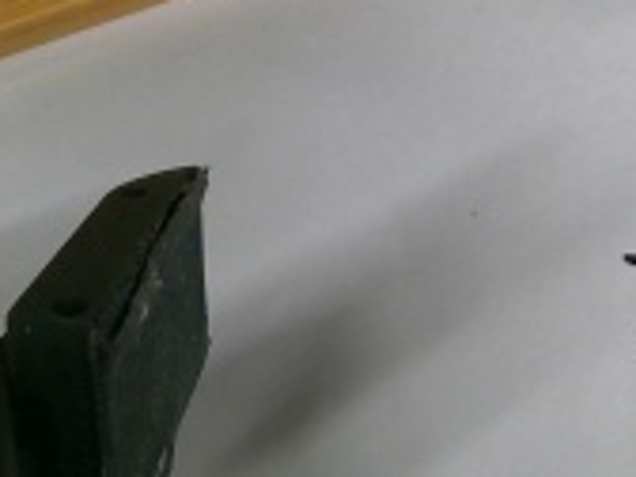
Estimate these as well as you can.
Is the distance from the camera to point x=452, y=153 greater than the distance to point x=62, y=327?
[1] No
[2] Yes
2

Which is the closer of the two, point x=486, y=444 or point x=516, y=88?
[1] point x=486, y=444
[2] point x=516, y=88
1

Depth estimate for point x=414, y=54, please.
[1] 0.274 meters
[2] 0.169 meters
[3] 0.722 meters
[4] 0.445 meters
2

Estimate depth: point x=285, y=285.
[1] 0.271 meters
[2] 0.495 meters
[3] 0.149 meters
3

